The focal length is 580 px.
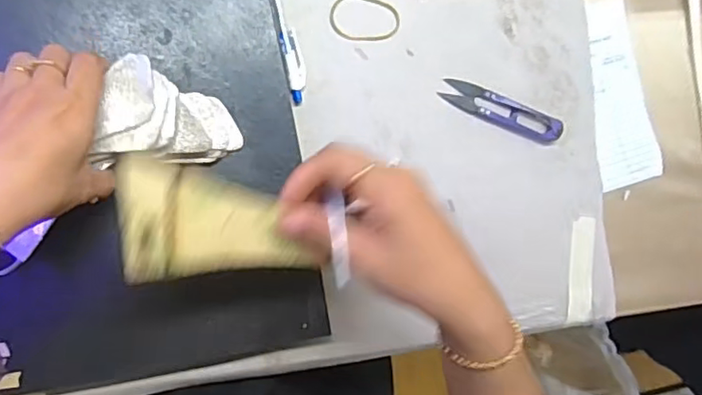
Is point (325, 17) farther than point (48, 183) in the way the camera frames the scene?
Yes

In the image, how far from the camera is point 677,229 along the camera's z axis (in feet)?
1.735

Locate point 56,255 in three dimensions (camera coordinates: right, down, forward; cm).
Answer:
(-20.8, 4.1, 38.5)

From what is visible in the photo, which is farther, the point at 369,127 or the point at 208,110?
the point at 369,127

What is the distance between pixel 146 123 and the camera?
366 mm

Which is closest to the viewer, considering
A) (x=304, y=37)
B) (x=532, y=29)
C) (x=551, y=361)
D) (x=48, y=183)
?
(x=48, y=183)

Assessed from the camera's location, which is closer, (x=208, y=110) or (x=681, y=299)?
(x=208, y=110)

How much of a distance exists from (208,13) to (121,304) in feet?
0.716

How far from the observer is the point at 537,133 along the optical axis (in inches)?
19.44

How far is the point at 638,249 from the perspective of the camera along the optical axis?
51.8cm

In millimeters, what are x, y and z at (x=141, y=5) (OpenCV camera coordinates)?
(-151, -137, 401)

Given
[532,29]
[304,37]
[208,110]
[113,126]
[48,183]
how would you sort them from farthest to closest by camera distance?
1. [532,29]
2. [304,37]
3. [208,110]
4. [113,126]
5. [48,183]

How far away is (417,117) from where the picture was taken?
47.2 cm

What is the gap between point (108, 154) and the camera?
0.363m

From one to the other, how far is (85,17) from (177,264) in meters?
0.208

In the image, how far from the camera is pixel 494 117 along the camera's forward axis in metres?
0.487

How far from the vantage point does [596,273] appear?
504mm

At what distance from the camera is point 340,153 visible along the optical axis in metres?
0.320

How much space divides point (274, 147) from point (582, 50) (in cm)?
26.7

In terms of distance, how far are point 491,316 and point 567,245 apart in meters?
0.196

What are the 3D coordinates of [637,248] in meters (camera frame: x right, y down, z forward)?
(0.233, 0.043, 0.518)

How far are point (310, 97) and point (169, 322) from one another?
198mm

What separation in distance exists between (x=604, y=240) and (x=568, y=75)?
0.138m
